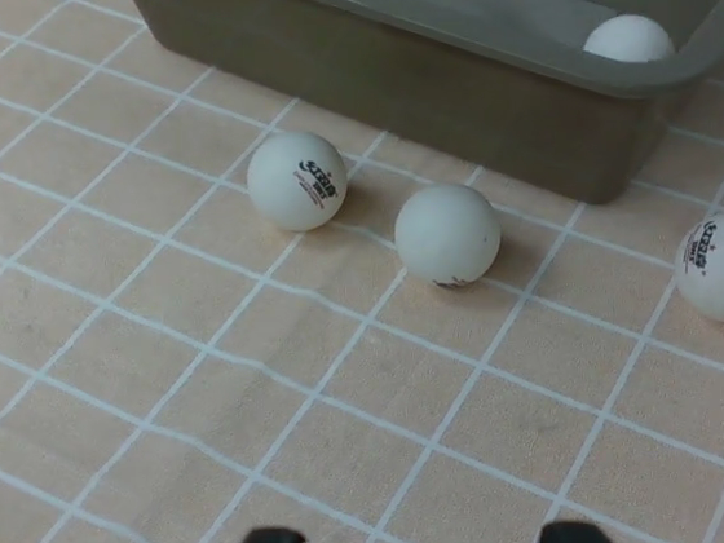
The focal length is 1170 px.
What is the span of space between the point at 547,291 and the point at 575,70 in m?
0.093

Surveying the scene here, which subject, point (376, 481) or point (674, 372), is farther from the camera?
point (674, 372)

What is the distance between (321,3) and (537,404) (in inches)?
6.71

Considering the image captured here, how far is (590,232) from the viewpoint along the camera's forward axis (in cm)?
47.4

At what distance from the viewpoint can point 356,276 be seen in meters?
0.465

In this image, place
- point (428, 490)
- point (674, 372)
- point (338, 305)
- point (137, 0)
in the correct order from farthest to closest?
point (137, 0), point (338, 305), point (674, 372), point (428, 490)

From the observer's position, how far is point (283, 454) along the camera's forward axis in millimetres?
408

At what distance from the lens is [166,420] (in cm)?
42.0

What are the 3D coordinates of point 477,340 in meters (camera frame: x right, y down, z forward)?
(0.043, 0.026, 0.438)

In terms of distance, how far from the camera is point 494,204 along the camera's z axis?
0.488m

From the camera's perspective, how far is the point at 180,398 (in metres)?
0.427

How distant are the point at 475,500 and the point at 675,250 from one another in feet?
0.468

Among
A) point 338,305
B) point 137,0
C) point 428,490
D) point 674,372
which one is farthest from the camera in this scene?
point 137,0

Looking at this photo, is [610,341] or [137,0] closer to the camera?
[610,341]

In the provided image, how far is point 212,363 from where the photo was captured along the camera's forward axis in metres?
0.438

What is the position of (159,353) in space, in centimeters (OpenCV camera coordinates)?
(-7.6, 3.1, 44.2)

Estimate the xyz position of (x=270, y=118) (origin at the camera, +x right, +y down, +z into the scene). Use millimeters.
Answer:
(-41, -69, 534)

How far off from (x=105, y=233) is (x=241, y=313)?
0.076 metres

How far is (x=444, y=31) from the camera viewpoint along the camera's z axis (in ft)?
1.379

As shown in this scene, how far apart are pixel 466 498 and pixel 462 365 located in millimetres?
57

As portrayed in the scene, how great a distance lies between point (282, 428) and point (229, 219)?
112 millimetres

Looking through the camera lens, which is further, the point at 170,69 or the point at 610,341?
the point at 170,69

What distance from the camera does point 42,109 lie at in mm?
546
